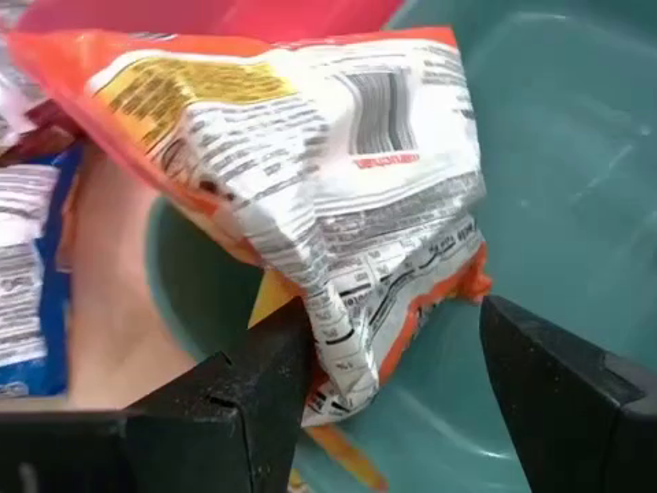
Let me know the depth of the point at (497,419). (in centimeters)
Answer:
Looks like 15.5cm.
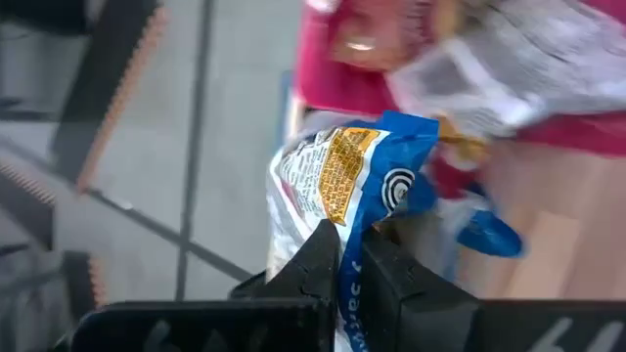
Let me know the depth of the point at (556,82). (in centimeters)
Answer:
Looks like 12.0cm.
